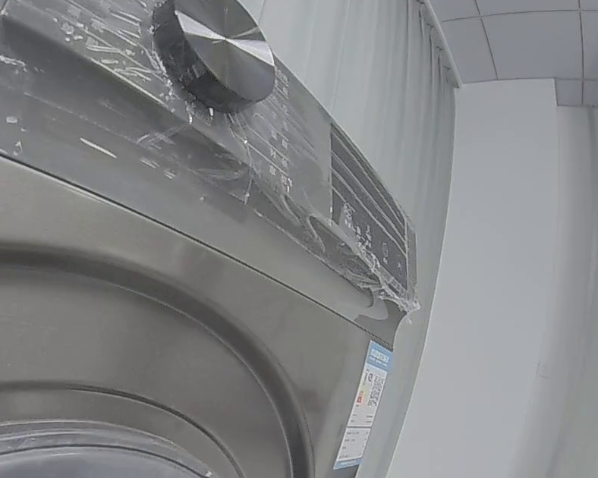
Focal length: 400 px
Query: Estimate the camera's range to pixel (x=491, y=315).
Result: The camera is 233.7 cm from pixel (x=491, y=315).
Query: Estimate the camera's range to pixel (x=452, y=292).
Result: The camera is 247.9 cm from pixel (x=452, y=292).
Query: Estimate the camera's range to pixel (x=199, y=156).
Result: The camera is 16.9 cm from pixel (x=199, y=156).
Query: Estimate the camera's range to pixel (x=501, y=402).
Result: The camera is 213.2 cm from pixel (x=501, y=402).
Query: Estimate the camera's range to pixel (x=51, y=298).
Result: The camera is 12.4 cm from pixel (x=51, y=298).
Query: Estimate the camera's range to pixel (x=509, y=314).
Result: The camera is 229.4 cm from pixel (x=509, y=314).
